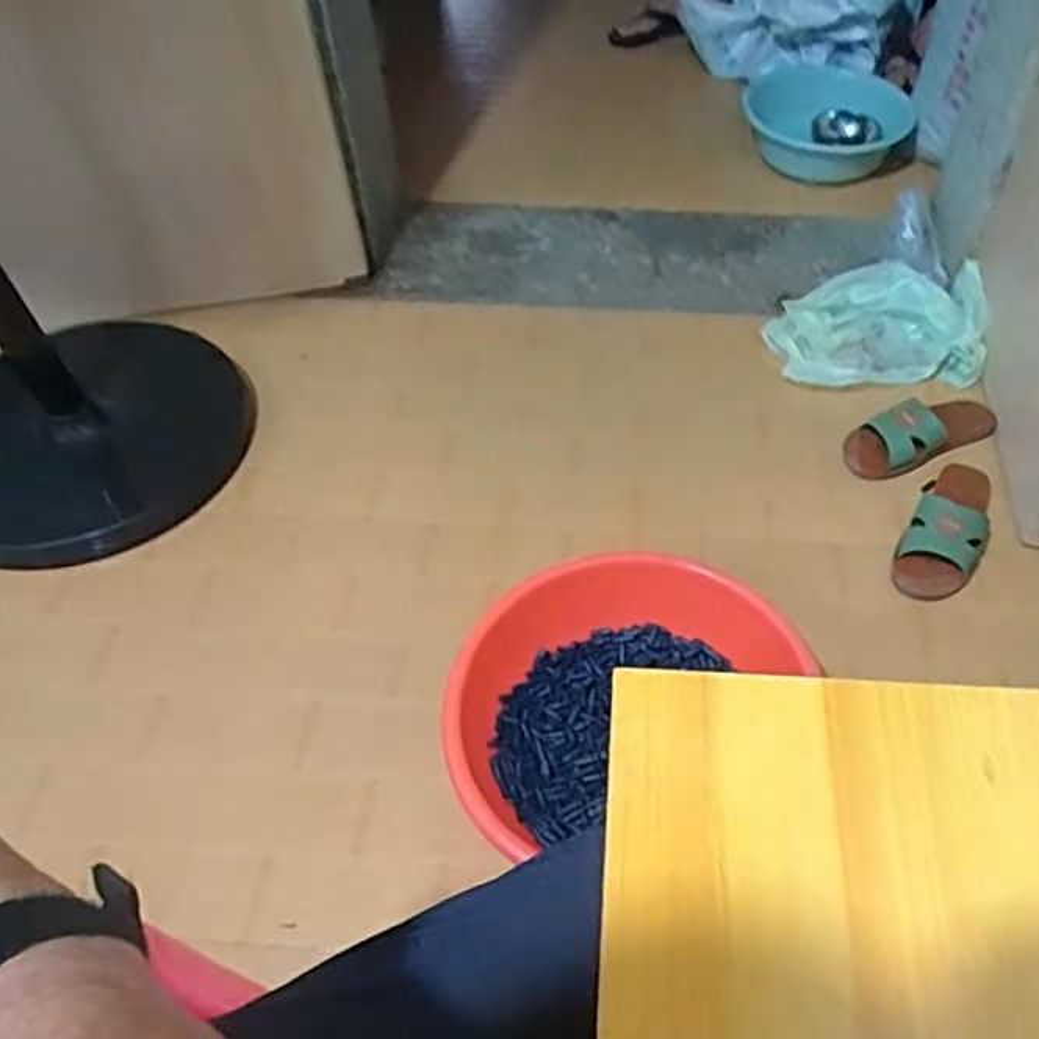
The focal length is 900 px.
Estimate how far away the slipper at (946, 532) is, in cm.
109.9
